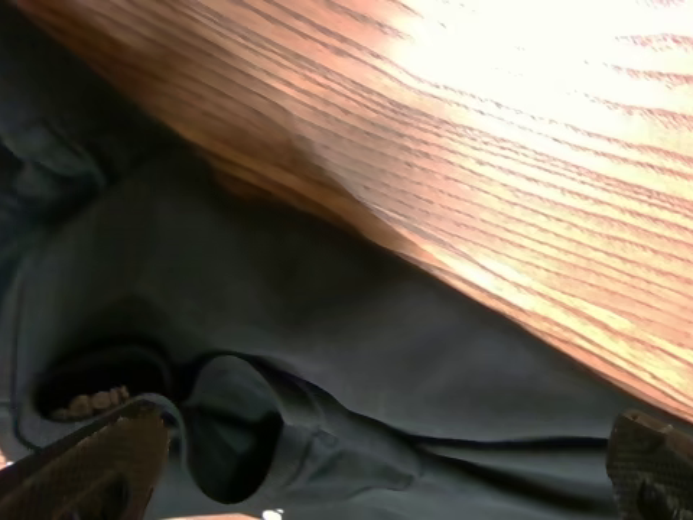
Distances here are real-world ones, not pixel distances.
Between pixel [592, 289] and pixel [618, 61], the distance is 9.4 centimeters.
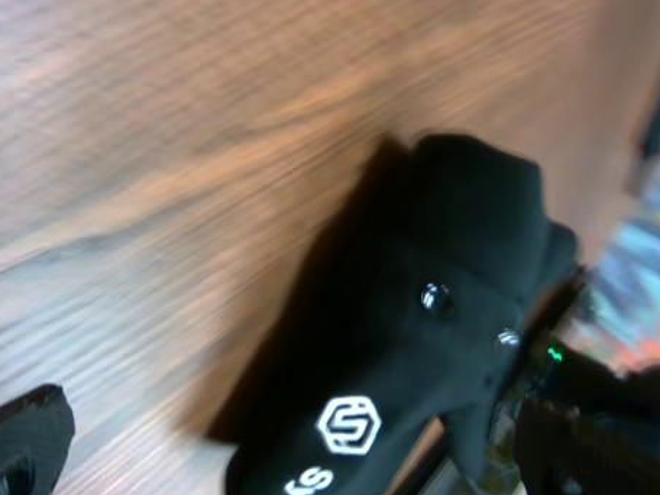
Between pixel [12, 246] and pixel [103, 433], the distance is 7.6 centimeters.
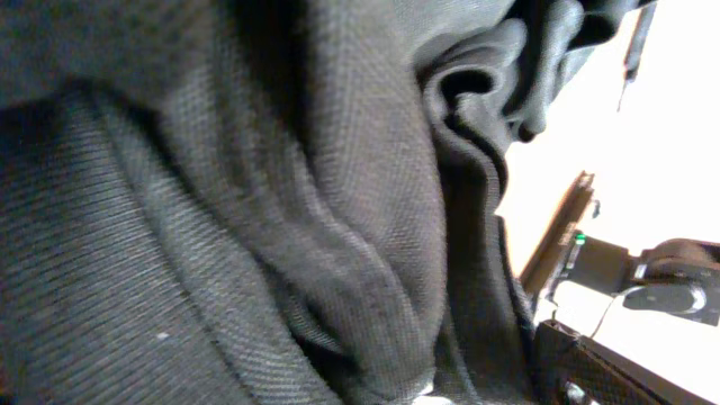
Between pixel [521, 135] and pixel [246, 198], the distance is 18.3 centimeters.
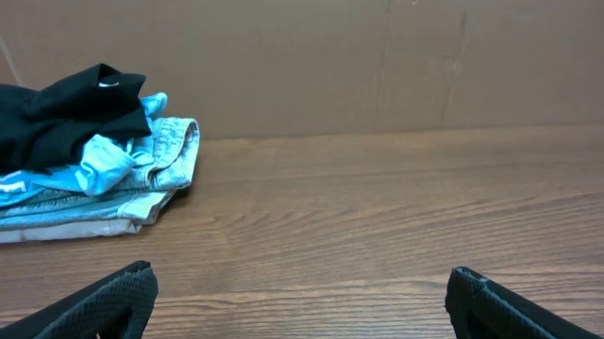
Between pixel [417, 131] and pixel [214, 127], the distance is 41.5 centimeters.
